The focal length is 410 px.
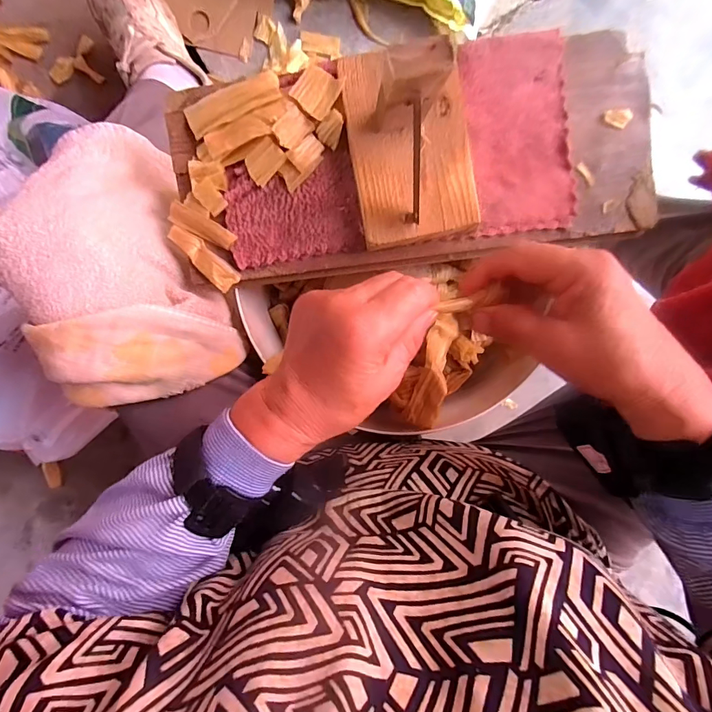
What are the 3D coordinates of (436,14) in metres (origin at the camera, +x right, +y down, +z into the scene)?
(0.112, -0.475, 0.574)

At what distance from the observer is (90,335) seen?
0.307 meters

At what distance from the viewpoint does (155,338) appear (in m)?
0.324

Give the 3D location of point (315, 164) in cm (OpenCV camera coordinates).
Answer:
(-3.2, -15.5, 33.3)

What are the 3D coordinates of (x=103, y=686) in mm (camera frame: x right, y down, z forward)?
(-120, 157, 196)

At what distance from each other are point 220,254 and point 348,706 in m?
0.310

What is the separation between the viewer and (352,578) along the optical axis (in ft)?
0.758

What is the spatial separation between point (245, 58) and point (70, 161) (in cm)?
41.2

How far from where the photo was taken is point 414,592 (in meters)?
0.230

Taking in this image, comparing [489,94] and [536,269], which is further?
[489,94]

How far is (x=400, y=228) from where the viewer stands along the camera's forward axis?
0.324m

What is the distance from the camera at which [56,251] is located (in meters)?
0.296

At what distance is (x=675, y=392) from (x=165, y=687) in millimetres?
288

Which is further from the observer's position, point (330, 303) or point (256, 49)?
point (256, 49)

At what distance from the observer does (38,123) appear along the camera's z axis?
564mm

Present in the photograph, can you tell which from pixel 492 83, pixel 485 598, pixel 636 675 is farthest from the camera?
pixel 492 83

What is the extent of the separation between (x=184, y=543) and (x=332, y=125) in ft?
1.017

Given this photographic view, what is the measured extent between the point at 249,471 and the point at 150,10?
2.045 feet

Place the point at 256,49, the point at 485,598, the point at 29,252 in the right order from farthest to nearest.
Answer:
1. the point at 256,49
2. the point at 29,252
3. the point at 485,598

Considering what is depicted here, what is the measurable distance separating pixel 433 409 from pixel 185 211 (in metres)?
0.271

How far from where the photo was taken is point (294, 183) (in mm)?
335

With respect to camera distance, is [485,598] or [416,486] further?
[416,486]

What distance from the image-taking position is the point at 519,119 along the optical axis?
0.325m
